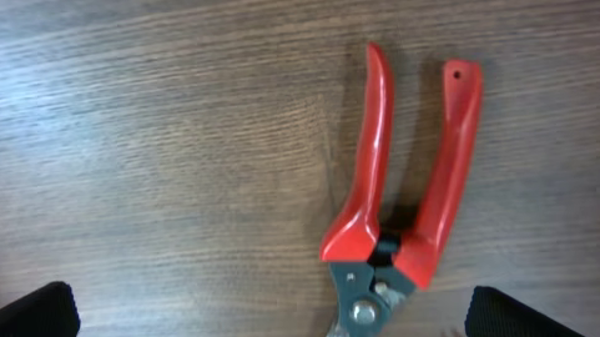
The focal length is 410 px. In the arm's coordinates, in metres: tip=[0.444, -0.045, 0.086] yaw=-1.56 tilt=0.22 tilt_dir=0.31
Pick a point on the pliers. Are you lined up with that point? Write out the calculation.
Pliers: pixel (383, 261)
Spot straight below the gripper: (288, 187)
Gap right in the picture: about 0.043 m
Gap up in the picture: about -0.028 m
Picture right, in the arm's axes = (cos(yaw), sin(yaw)) = (cos(-1.56), sin(-1.56)) = (0.011, -1.000)
Picture up, in the arm's axes = (-sin(yaw), cos(yaw)) = (1.000, 0.011)
Move = gap right * picture right + gap up * picture up = 0.043 * (0.011, -1.000) + (-0.028) * (1.000, 0.011) = (-0.028, -0.043) m
New position = tip + move = (0.444, -0.045) + (-0.028, -0.043) = (0.416, -0.088) m
Length of the move = sqrt((-0.028)^2 + (-0.043)^2) = 0.051 m
Lined up (within 0.02 m)? 0.051 >= 0.02, so no
